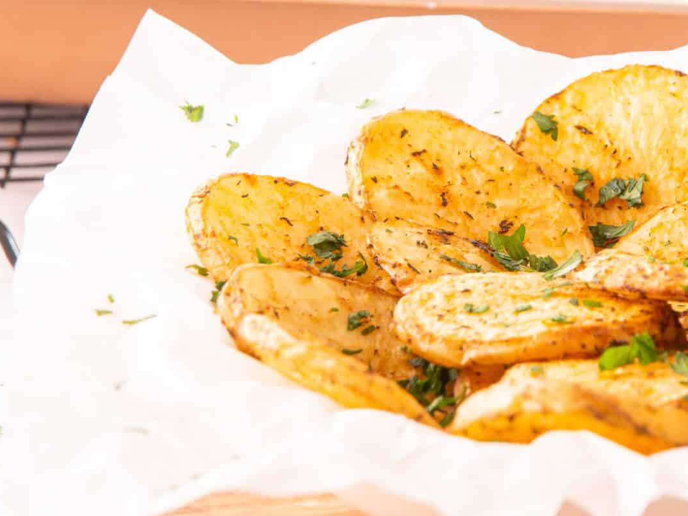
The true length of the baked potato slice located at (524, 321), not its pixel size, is 5.9 centimetres.
